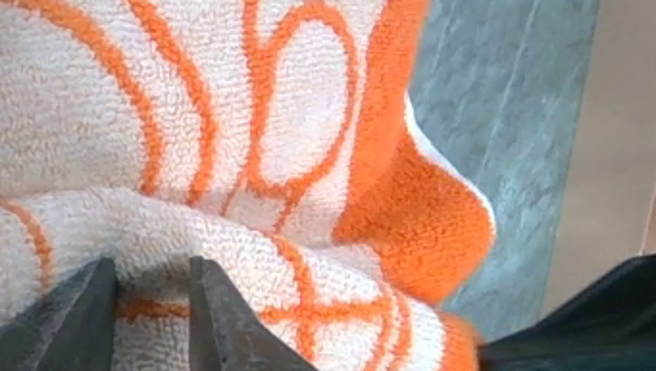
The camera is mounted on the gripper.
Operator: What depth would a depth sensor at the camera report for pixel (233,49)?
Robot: about 15.4 cm
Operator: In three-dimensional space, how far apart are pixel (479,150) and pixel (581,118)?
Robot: about 12.8 cm
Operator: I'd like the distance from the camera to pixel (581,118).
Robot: about 45.2 cm
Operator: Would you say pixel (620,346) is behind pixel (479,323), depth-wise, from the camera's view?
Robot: no
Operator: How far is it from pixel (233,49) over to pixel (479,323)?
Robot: about 27.2 cm
